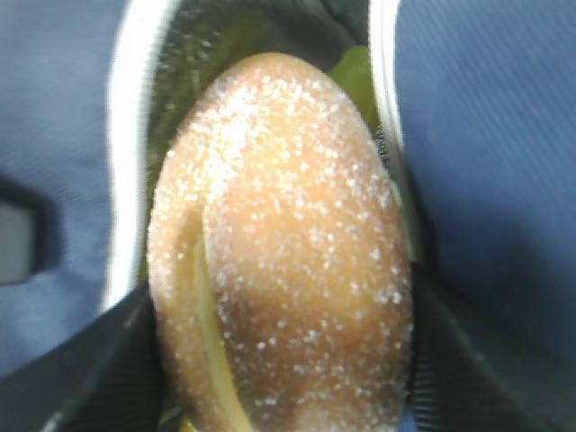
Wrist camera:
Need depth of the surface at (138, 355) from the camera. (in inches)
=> 3 inches
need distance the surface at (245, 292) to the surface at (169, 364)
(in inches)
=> 1 inch
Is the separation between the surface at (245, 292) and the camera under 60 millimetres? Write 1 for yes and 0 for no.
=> 0
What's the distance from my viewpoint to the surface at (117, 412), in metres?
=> 0.08 metres
